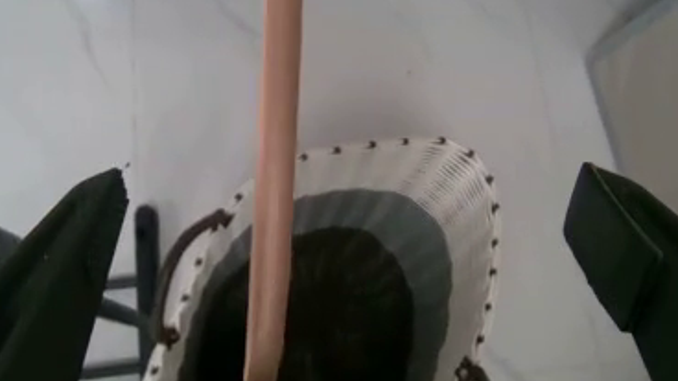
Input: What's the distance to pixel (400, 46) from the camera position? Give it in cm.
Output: 121.2
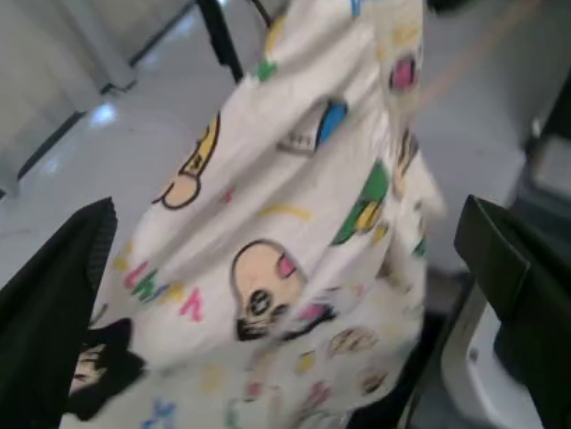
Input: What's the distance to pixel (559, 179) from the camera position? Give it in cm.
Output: 40.9
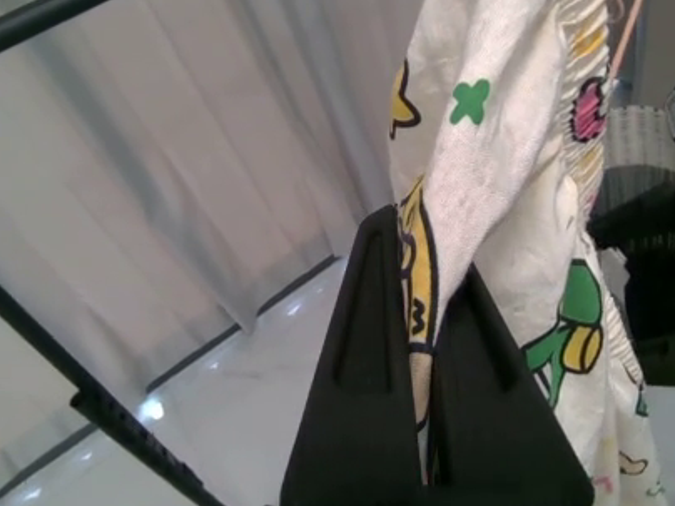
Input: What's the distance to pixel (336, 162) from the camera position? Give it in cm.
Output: 163.3
